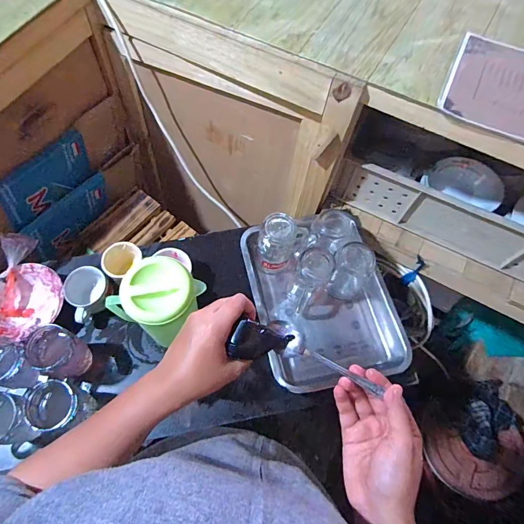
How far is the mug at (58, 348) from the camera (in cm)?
63.1
